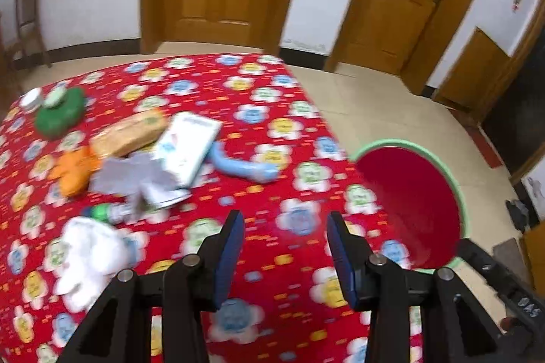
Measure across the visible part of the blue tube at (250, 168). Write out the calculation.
Actual span ≈ 7.0 cm
Opposite edges: (208, 152), (275, 179)
Span in the image = √((275 − 208)² + (179 − 152)²) = 72 px
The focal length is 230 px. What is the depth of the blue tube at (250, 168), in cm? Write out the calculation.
Distance = focal length × actual span / span in the image = 230 × 7.0 / 72 = 22.4 cm
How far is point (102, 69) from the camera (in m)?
0.285
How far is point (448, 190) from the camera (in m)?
0.346
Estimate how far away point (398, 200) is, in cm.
44.8
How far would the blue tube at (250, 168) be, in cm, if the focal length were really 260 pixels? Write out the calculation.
Distance = focal length × actual span / span in the image = 260 × 7.0 / 72 = 25.3 cm
